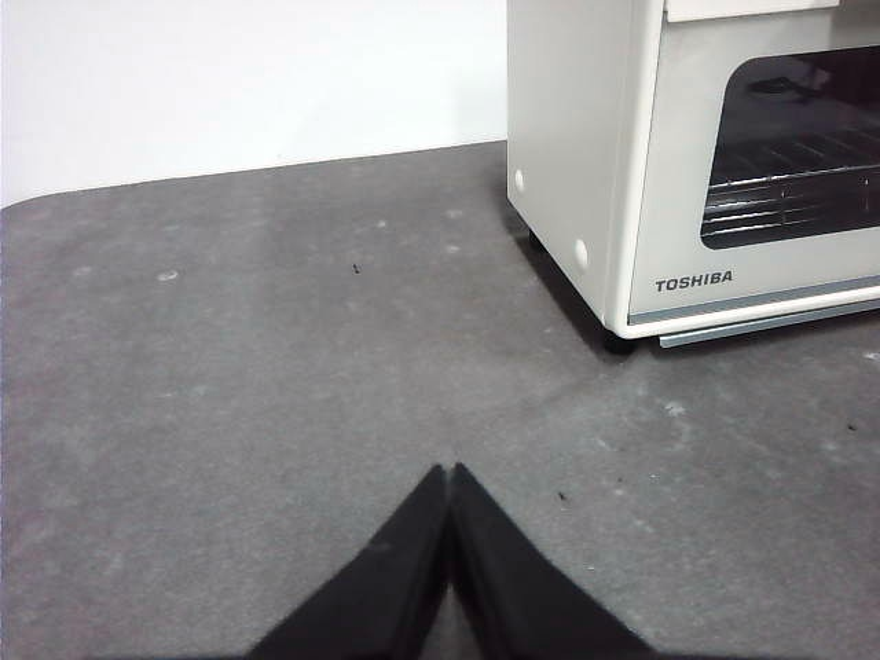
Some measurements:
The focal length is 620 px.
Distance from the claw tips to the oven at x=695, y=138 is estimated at 22cm.
